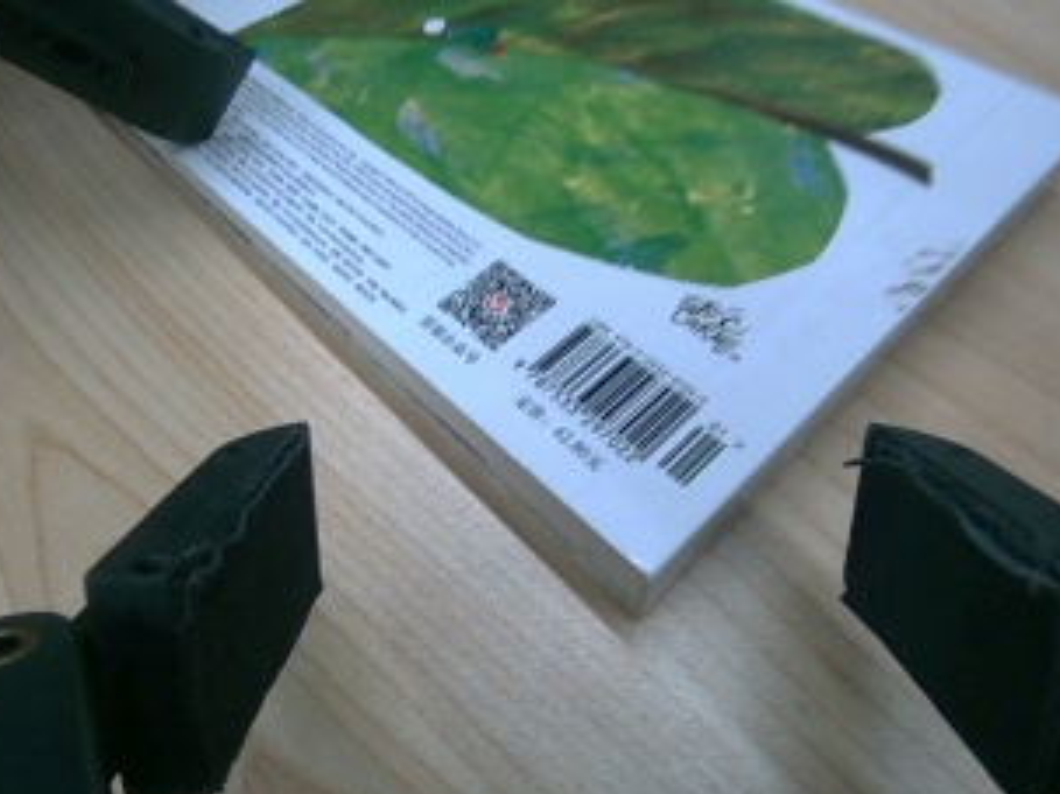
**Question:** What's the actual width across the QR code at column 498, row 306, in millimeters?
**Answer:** 13 millimeters.

